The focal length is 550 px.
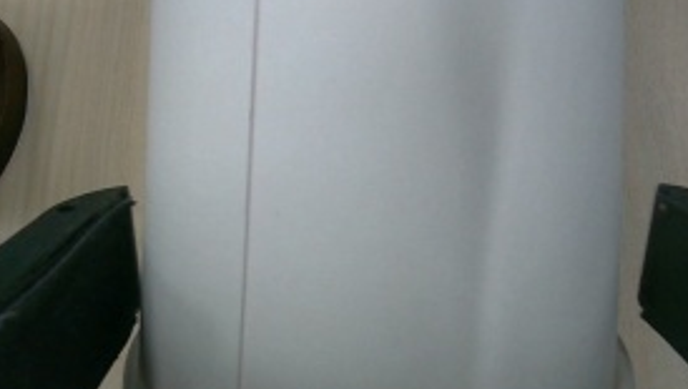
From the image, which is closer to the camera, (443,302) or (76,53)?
(443,302)

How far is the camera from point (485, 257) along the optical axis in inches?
2.58

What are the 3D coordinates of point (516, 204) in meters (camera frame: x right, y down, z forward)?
(0.020, 0.001, 0.065)

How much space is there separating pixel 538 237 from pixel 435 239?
0.043 feet

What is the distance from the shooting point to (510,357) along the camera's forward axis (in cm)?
6.9

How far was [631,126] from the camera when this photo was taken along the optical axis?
0.163 meters

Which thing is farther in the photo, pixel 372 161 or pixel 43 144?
pixel 43 144

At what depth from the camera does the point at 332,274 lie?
6.6 cm

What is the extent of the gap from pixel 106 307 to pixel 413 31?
2.20 inches

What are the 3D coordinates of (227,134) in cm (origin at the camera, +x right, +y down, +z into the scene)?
(-1.4, -0.8, 6.7)

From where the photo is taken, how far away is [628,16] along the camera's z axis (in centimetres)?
17.0

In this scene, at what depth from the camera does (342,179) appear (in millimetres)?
64

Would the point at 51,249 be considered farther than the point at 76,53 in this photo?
No

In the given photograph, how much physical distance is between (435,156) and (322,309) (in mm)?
23

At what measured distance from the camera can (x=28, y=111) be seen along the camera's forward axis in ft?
0.702

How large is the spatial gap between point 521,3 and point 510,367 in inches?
1.76

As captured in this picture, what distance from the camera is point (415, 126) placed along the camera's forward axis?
62 millimetres

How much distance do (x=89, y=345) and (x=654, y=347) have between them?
0.144 metres

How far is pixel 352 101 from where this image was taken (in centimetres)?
6.2

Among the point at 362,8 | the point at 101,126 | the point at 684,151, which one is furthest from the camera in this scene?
the point at 101,126

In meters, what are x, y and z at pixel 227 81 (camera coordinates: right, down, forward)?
(-0.014, -0.014, 0.067)

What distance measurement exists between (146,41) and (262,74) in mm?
166

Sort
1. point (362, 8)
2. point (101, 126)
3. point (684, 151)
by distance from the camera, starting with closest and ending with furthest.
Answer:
point (362, 8) → point (684, 151) → point (101, 126)
